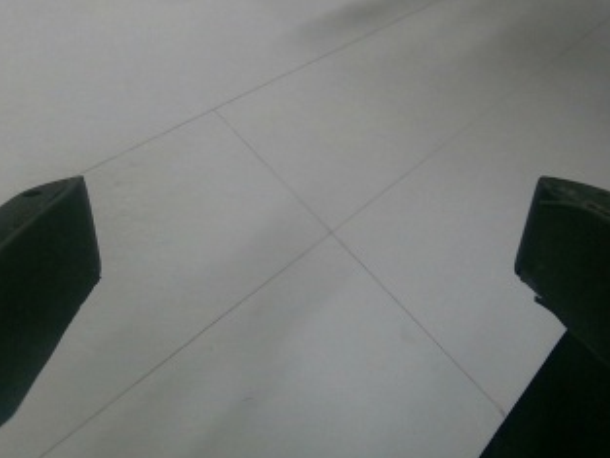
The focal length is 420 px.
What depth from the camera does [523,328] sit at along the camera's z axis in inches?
8.14

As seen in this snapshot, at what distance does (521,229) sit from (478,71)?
0.407 feet

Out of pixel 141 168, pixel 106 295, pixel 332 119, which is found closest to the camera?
pixel 106 295

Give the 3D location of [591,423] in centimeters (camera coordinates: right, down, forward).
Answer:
(12.4, 8.5, 18.9)

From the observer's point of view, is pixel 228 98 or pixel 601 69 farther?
pixel 601 69

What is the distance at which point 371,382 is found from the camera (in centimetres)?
17.6

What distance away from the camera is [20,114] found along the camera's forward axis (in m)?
0.20

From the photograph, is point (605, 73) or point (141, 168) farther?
point (605, 73)

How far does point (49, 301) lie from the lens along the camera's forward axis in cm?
6.9

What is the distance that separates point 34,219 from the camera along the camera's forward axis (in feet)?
0.21

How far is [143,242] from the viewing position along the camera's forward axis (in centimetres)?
18.0

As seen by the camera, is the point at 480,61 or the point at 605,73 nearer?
the point at 480,61

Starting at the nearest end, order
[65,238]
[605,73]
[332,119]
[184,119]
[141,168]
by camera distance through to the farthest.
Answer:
[65,238] → [141,168] → [184,119] → [332,119] → [605,73]

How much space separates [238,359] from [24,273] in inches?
4.48

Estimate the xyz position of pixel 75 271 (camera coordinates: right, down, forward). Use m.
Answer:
(-0.042, 0.008, 0.075)

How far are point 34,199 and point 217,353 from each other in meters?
0.11

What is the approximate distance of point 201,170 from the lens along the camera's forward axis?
20.5cm

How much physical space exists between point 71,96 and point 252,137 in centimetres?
9.4

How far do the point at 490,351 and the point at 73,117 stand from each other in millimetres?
227

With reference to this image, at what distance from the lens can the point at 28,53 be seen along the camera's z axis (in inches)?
8.39

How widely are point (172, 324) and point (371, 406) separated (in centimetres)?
8.6

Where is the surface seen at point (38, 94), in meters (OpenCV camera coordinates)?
(-0.133, -0.067, 0.202)

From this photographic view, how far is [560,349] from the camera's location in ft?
0.67
